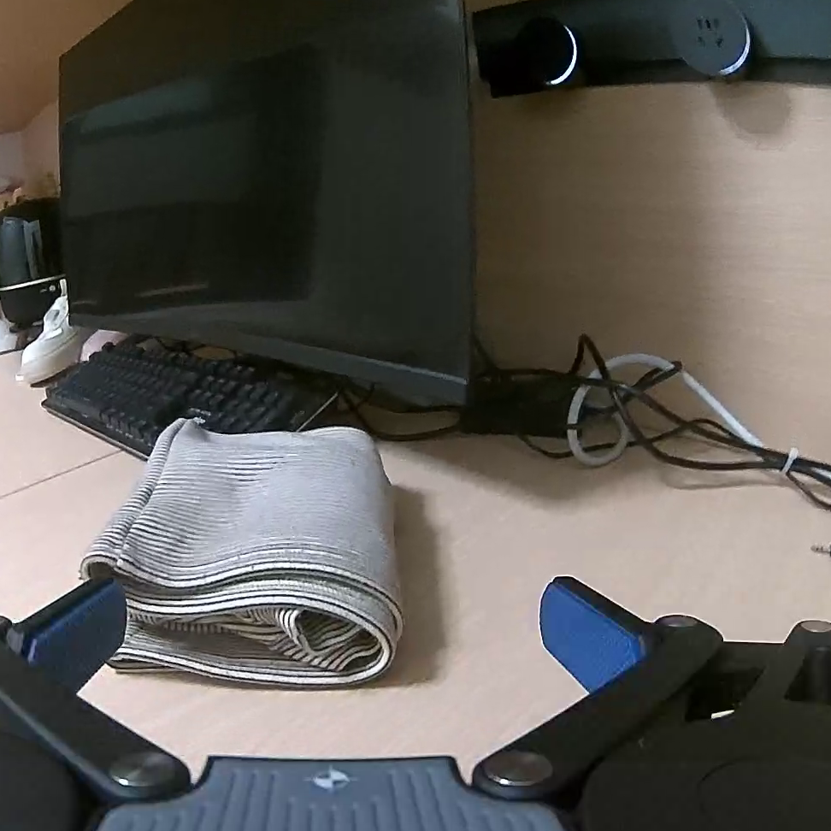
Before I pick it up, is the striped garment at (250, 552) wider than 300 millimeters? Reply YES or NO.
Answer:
NO
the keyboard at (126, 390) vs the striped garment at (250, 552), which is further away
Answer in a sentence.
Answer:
Depth comparison of the keyboard at (126, 390) and the striped garment at (250, 552): the farther is the keyboard.
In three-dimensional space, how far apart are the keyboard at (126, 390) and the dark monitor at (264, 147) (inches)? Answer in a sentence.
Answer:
The segment joining the keyboard at (126, 390) and the dark monitor at (264, 147) has a length of 12.4 inches.
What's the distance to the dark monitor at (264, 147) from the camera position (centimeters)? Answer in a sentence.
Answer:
The estimated depth of the dark monitor at (264, 147) from the camera is 46.3 centimeters.
